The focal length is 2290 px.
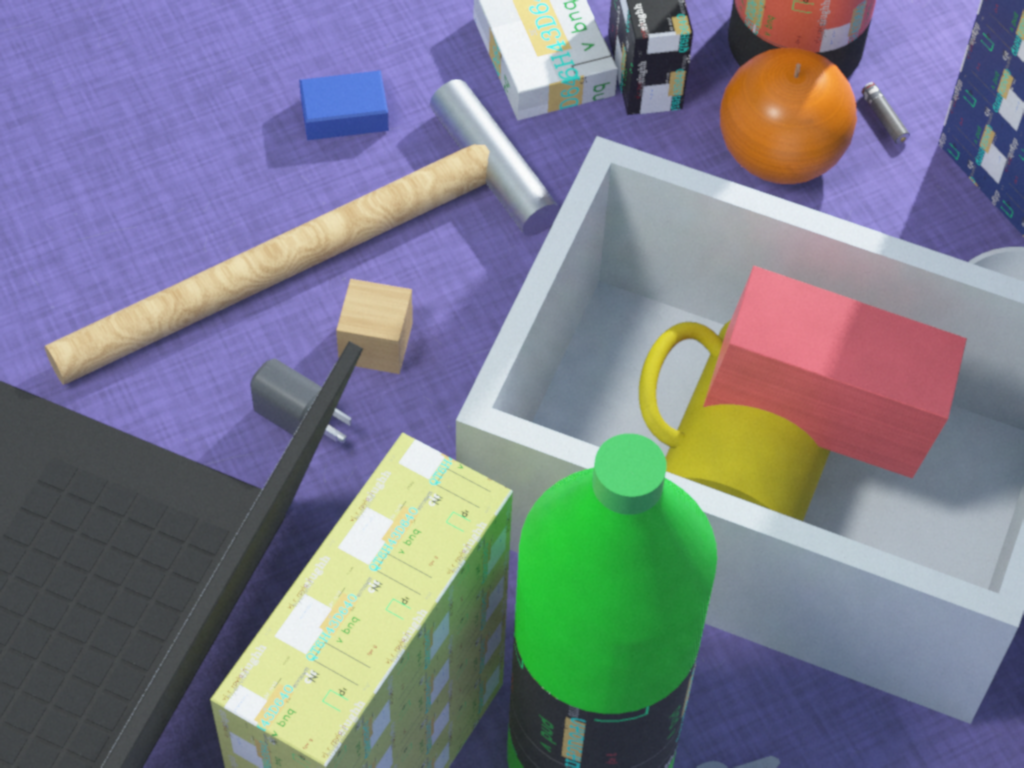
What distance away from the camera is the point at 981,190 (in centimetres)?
141.1

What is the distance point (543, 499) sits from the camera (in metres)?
1.02

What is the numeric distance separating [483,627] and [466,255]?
321 millimetres

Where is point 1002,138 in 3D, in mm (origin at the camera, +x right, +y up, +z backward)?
(292, 146, -1363)

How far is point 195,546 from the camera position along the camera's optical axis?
1.26 meters

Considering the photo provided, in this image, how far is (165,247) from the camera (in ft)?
4.51

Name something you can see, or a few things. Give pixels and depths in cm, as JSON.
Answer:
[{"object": "charger", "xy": [287, 398], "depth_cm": 127.9}, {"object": "block", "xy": [839, 370], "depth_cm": 118.9}]

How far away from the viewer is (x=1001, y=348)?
4.148ft

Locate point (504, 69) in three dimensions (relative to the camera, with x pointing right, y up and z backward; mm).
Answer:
(-5, 196, -1428)

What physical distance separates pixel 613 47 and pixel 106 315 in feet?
1.20

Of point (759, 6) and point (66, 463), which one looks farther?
point (759, 6)

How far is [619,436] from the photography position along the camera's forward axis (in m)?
0.95

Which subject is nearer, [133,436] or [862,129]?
[133,436]

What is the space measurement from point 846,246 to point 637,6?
0.765ft

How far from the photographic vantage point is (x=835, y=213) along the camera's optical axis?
4.595 feet

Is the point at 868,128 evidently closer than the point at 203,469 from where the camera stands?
No

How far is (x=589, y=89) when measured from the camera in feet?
4.69

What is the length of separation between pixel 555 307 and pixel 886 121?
0.30 meters
